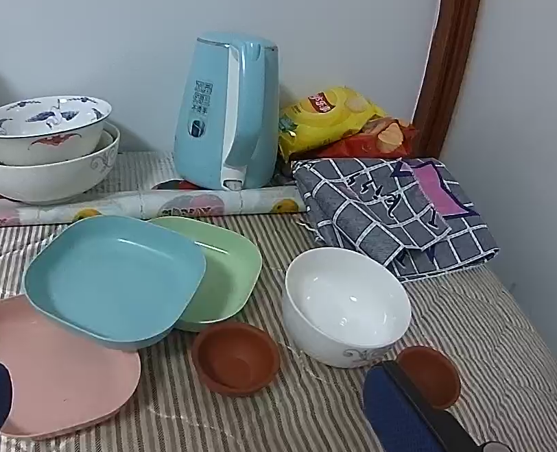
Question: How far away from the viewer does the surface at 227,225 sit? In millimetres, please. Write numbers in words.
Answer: Five hundred twenty-one millimetres

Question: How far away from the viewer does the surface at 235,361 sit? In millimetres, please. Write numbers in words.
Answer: Three hundred fifty-five millimetres

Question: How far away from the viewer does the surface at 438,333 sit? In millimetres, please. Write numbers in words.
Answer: Four hundred forty-four millimetres

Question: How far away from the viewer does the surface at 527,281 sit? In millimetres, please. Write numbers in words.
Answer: Six hundred thirty-one millimetres

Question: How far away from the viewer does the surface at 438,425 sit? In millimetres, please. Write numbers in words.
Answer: Eighty-three millimetres

